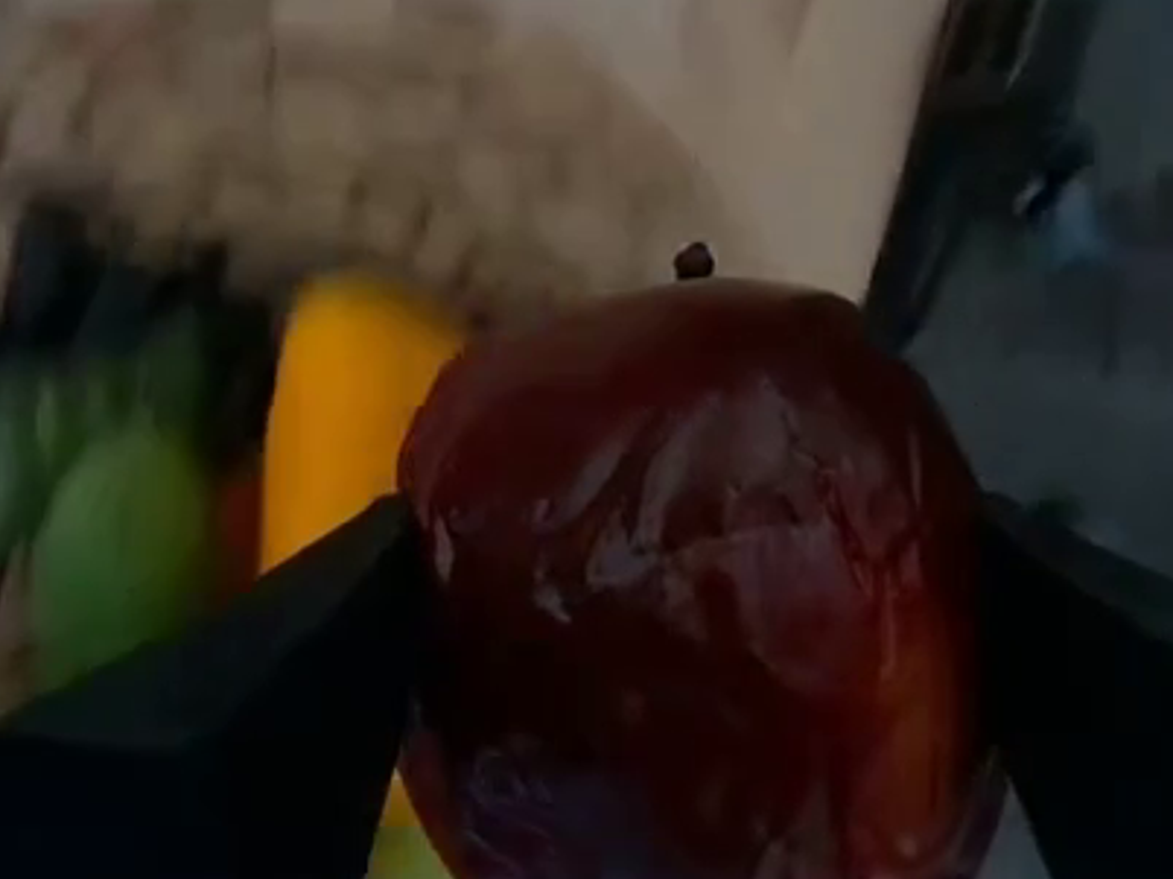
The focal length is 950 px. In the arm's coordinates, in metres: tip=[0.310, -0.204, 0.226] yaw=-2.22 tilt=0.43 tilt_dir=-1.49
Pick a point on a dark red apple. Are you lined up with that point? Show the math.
Dark red apple: at (690, 579)
Spot straight below the gripper: (694, 544)
Error right in the picture ≈ -0.010 m
Error up in the picture ≈ 0.002 m
Picture right, in the arm's axes = (cos(yaw), sin(yaw)) = (cos(-2.22), sin(-2.22)) = (-0.605, -0.797)
Picture up, in the arm's axes = (-sin(yaw), cos(yaw)) = (0.797, -0.605)
Move = error right × picture right + error up × picture up = -0.010 × (-0.605, -0.797) + 0.002 × (0.797, -0.605) = (0.008, 0.007) m
New position = tip + move = (0.310, -0.204) + (0.008, 0.007) = (0.318, -0.197) m
Length of the move = √(0.008² + 0.007²) = 0.011 m
Lined up (within 0.02 m)? 0.011 < 0.02, so yes
